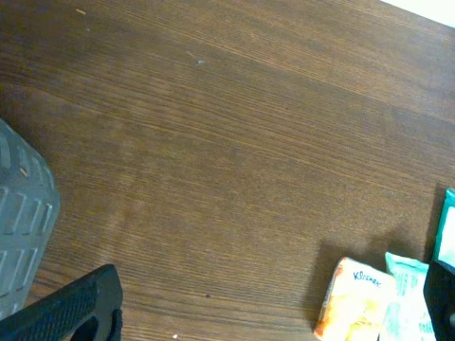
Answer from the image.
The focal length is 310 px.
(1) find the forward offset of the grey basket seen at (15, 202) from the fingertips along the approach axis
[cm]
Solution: 8.7 cm
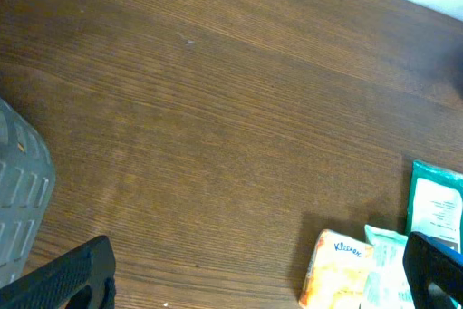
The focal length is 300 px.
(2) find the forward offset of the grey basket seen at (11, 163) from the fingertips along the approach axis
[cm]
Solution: 8.7 cm
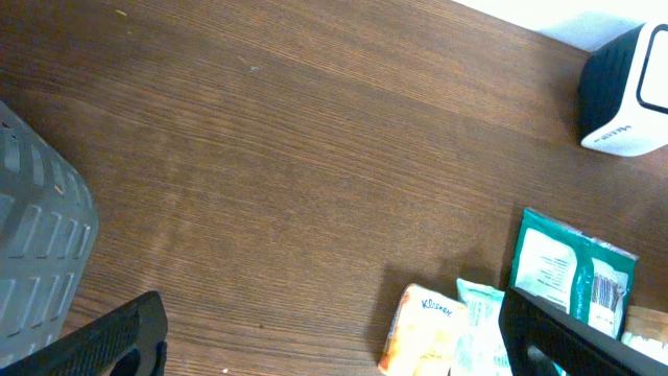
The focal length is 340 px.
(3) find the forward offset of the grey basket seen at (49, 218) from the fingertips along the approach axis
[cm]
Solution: 8.7 cm
